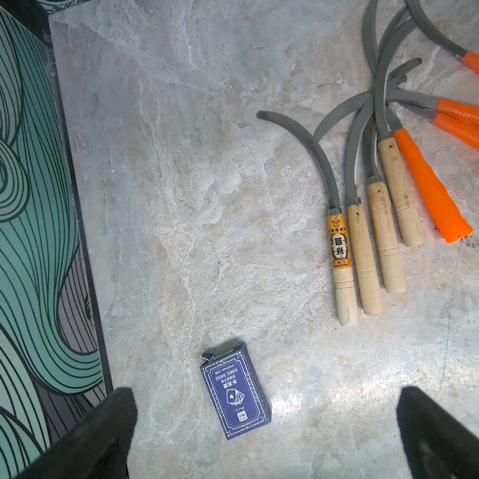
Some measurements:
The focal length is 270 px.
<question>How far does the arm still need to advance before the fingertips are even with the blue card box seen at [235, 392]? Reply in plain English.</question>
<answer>About 0.158 meters, forward only.</answer>
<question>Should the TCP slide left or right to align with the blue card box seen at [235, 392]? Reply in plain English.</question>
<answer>Easy: left.</answer>
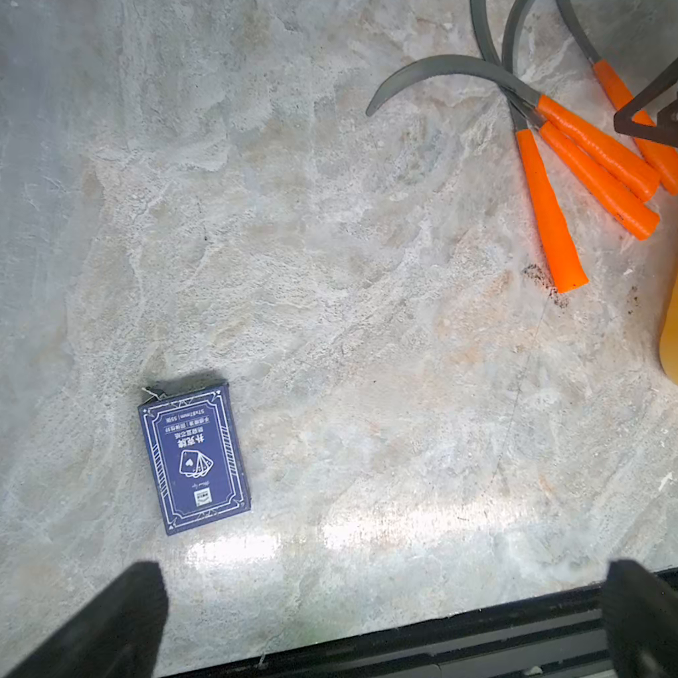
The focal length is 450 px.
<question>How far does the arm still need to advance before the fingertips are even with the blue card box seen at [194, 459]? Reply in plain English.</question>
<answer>About 0.186 meters, forward only.</answer>
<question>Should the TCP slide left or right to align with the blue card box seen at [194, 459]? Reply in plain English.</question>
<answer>Easy: left.</answer>
